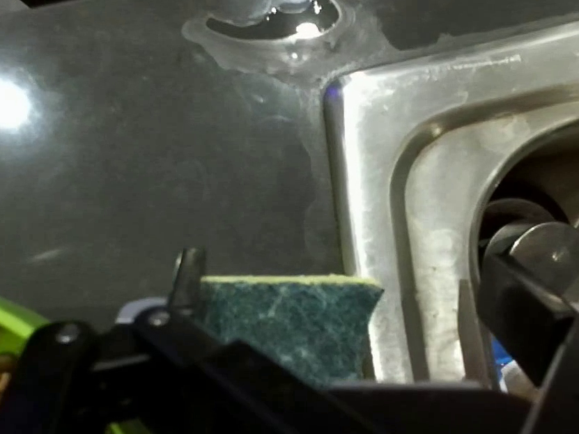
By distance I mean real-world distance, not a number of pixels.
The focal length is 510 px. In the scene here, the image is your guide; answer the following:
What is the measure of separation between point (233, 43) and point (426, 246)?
10.3 cm

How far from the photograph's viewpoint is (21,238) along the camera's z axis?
192 millimetres

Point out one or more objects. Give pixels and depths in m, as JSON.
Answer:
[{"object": "sink", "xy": [376, 175], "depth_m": 0.184}, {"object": "desk", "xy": [118, 196], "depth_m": 0.191}]

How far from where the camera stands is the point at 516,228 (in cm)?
27.5

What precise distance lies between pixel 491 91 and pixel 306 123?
0.064 m

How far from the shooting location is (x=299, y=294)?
0.167 m

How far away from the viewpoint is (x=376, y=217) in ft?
0.601

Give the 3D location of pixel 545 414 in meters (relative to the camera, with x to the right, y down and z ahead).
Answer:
(0.039, 0.030, 0.081)

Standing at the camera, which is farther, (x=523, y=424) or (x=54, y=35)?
(x=54, y=35)

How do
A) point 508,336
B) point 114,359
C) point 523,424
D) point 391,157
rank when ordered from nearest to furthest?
1. point 523,424
2. point 114,359
3. point 508,336
4. point 391,157

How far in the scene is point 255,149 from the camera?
19.0 centimetres

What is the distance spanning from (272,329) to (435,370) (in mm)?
62

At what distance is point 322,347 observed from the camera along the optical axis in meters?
0.166

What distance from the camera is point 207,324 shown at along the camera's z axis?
0.550 ft

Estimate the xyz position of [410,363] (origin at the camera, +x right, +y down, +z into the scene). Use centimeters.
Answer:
(4.2, 5.1, 18.2)

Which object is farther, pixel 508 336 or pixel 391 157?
pixel 391 157

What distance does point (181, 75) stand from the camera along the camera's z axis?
0.192m

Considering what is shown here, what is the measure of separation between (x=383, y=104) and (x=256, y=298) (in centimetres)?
8.1
